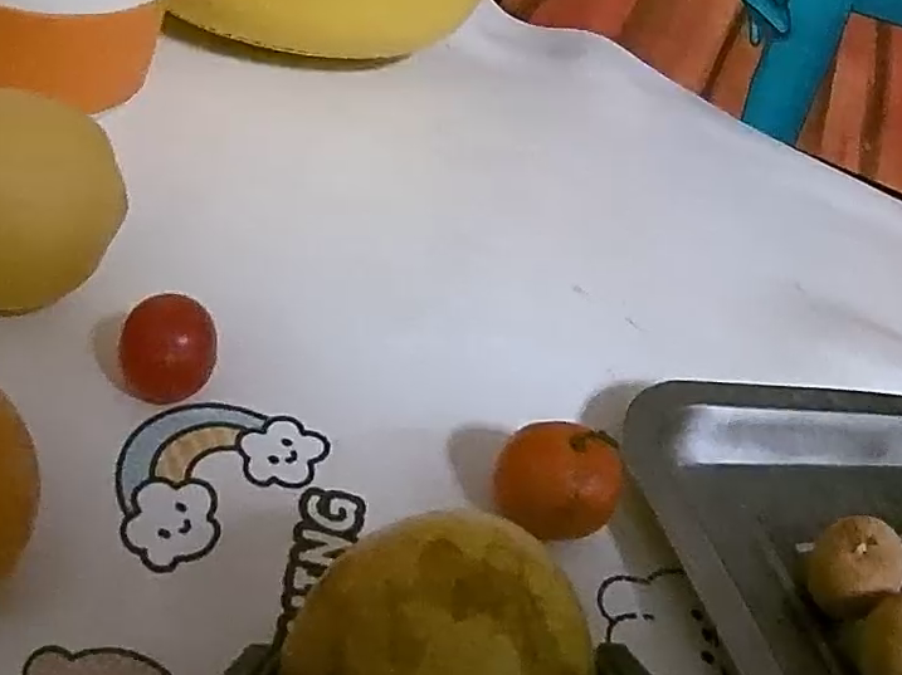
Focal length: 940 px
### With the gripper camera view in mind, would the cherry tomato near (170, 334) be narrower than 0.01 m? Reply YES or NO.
NO

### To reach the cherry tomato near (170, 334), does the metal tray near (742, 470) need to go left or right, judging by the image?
left

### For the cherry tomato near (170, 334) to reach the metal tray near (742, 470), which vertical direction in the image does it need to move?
down

